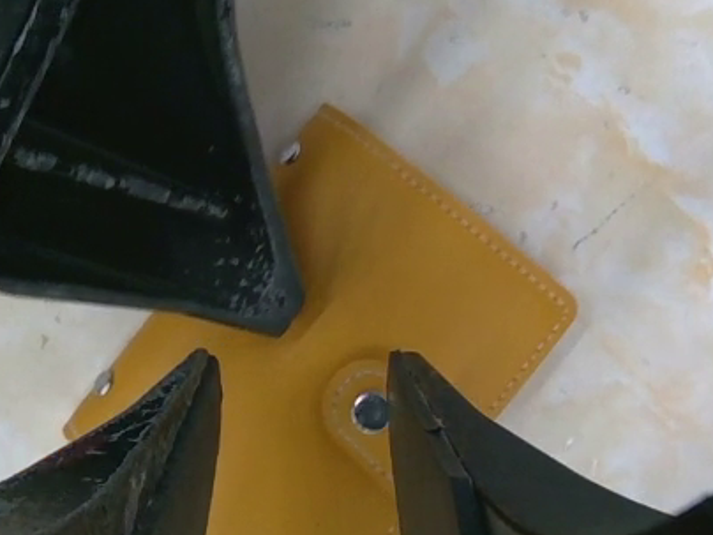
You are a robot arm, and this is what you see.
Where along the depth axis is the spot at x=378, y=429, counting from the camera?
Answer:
18.7 cm, roughly.
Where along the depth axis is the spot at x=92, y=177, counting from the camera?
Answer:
12.8 cm, roughly.
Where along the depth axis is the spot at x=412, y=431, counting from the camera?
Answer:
11.0 cm, roughly.
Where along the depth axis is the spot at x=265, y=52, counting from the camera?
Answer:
19.8 cm, roughly.
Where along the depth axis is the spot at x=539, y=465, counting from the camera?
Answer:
9.0 cm, roughly.
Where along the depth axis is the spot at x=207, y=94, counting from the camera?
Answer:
13.4 cm, roughly.
